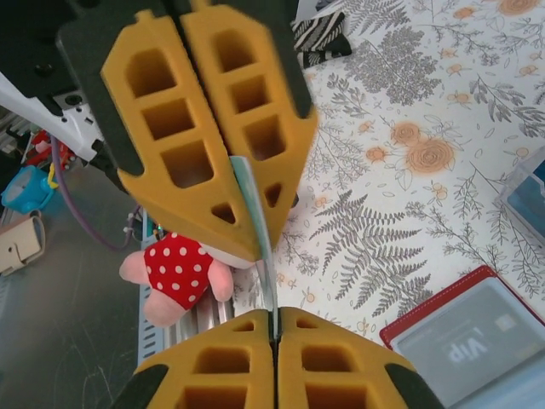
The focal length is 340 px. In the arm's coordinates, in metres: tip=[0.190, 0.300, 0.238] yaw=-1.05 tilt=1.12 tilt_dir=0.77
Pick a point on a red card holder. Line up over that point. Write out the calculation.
Red card holder: at (432, 304)
Where the gripper would land: (408, 391)
Gap right in the image ≈ 0.034 m
Gap up in the image ≈ 0.060 m
Image right, in the arm's axes = (cos(yaw), sin(yaw)) = (cos(-1.05), sin(-1.05)) = (0.498, -0.867)
Image up, in the arm's axes = (-sin(yaw), cos(yaw)) = (0.867, 0.498)
Move = gap right · image right + gap up · image up = 0.034 · (0.498, -0.867) + 0.060 · (0.867, 0.498) = (0.069, 0.000) m
New position = tip + move = (0.190, 0.300) + (0.069, 0.000) = (0.259, 0.300) m
Distance to move = √(0.069² + 0.000²) = 0.069 m
Lined up before the move (within 0.02 m)? 0.069 ≥ 0.02, so no
